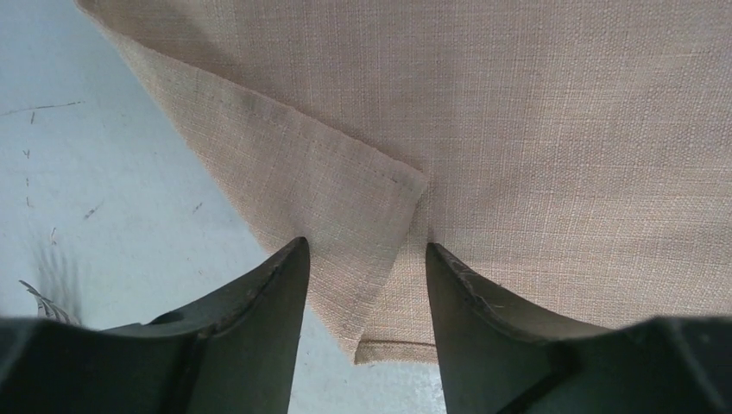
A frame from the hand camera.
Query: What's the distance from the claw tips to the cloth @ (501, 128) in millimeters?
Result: 69 mm.
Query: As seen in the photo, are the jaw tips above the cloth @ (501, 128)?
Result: No.
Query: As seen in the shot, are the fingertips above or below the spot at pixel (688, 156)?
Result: Below.
